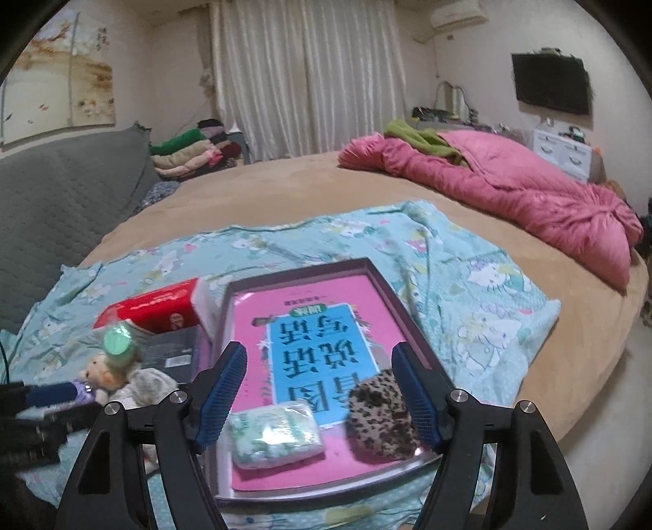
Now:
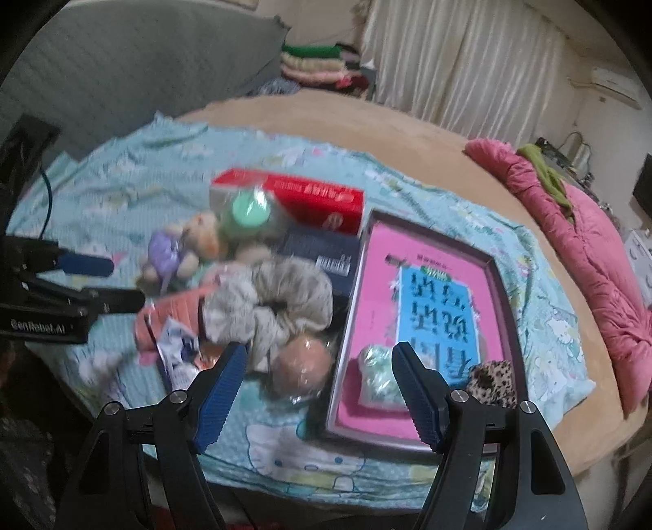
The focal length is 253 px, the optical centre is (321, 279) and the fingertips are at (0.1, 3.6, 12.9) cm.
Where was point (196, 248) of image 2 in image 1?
[99, 384]
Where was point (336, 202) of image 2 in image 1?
[174, 301]
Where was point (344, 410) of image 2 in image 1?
[236, 476]
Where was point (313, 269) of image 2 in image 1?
[154, 373]
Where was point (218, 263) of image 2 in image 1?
[119, 389]
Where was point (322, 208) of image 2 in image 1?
[165, 312]
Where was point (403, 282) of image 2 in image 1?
[272, 337]
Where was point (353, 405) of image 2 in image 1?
[243, 470]
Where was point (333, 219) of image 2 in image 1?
[175, 318]
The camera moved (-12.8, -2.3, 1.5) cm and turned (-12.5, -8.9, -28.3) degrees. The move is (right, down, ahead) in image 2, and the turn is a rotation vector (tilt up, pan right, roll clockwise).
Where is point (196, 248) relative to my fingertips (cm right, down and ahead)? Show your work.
Same point in image 1: (99, 384)
Lens distortion: too large to triangulate
Estimated depth ≈ 22.9 cm
Right of the camera ≈ -12.5 cm
Down from the camera ≈ -3.0 cm
From the fingertips = (right, down, depth) − fingertips = (-12.5, -3.0, 22.9) − (0.1, 3.6, 12.9) = (-12.6, -6.6, 10.0) cm
Between the fingers? no
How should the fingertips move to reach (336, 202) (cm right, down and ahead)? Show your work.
Same point in image 1: (174, 301)
Lens distortion: too large to triangulate
Estimated depth ≈ 25.2 cm
Right of the camera ≈ 1.6 cm
Down from the camera ≈ -8.0 cm
From the fingertips = (right, down, depth) − fingertips = (1.6, -8.0, 25.2) − (0.1, 3.6, 12.9) = (1.5, -11.6, 12.3) cm
Between the fingers? no
